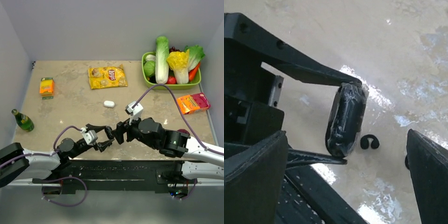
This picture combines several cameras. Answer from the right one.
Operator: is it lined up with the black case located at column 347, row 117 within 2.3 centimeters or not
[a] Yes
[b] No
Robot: b
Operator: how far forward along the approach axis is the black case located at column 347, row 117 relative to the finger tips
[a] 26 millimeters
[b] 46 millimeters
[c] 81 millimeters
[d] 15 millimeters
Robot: b
